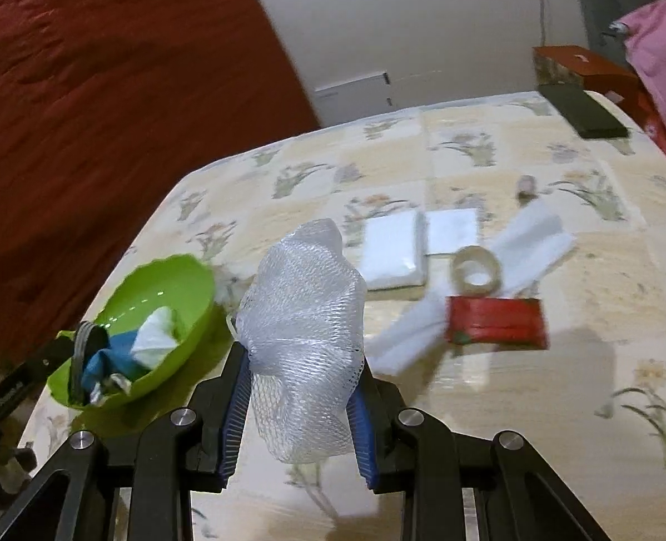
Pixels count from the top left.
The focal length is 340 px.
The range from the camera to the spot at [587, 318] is 0.18 meters.
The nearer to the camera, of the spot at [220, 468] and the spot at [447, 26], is the spot at [220, 468].
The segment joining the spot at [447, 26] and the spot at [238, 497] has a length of 1.78 meters.
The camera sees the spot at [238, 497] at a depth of 0.18 meters.
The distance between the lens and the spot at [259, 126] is 1.24 meters.
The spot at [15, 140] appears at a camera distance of 0.42 meters.
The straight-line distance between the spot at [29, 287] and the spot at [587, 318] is 0.80 meters.
